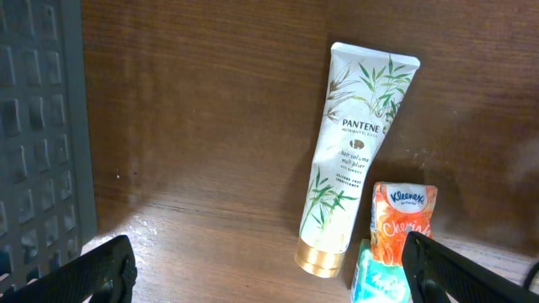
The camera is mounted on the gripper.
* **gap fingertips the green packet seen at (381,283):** 0.232 m
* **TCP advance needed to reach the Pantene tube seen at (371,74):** 0.169 m
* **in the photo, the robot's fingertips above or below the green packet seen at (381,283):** above
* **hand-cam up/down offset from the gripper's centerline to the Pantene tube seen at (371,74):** 0.029 m up
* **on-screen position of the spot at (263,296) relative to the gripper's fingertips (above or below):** below
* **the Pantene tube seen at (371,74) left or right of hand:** right
